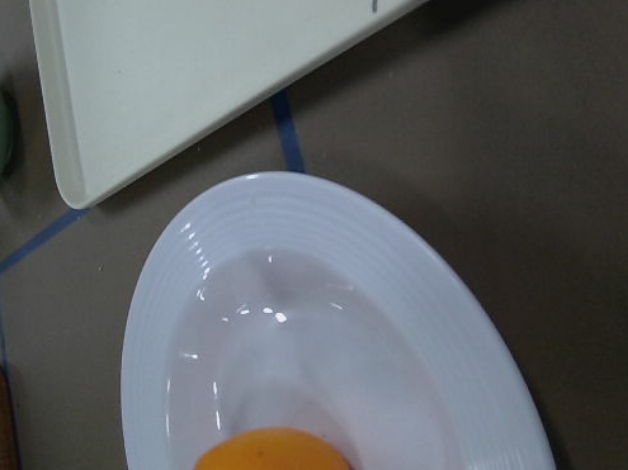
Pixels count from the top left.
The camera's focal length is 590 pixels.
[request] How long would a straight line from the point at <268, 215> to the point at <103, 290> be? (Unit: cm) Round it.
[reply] 21 centimetres
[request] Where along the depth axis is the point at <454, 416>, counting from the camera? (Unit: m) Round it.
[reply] 0.17 metres
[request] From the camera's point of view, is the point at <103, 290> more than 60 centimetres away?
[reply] no
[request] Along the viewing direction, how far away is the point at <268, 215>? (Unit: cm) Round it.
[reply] 22 centimetres
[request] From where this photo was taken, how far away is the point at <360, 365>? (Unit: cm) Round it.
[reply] 23 centimetres
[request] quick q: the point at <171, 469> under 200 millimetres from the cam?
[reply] no
